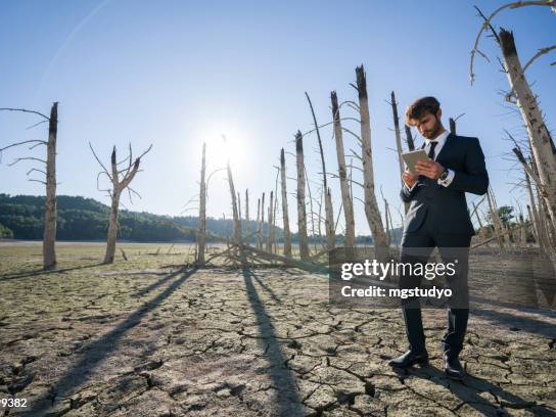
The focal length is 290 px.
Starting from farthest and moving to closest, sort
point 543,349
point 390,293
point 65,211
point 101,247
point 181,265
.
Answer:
point 65,211 > point 101,247 > point 181,265 > point 390,293 > point 543,349

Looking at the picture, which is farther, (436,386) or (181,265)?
(181,265)

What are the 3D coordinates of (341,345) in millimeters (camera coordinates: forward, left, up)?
(2663, -587, -1265)

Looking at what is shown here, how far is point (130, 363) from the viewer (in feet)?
7.56

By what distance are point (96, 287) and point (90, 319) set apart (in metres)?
2.63

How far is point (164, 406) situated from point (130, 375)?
0.57 metres

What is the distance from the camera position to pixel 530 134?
5080 millimetres

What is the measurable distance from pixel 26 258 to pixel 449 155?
17939 millimetres

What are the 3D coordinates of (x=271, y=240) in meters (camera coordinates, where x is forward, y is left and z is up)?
(15.07, 0.35, -1.68)

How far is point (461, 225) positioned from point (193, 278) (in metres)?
6.68

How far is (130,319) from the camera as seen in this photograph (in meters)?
3.59

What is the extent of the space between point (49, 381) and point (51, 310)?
2.55 m

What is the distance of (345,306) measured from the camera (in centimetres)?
424

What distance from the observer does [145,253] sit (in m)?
18.2

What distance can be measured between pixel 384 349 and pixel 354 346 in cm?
26

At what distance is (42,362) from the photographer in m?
2.33

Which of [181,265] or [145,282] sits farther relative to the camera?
[181,265]

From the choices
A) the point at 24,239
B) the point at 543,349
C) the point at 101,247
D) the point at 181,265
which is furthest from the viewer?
the point at 24,239

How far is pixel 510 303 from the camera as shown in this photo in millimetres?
4348

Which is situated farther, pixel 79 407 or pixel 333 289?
pixel 333 289

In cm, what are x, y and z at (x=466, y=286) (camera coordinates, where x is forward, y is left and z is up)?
(185, -120, -50)

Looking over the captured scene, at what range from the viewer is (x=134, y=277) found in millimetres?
7438

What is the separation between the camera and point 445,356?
1964 millimetres
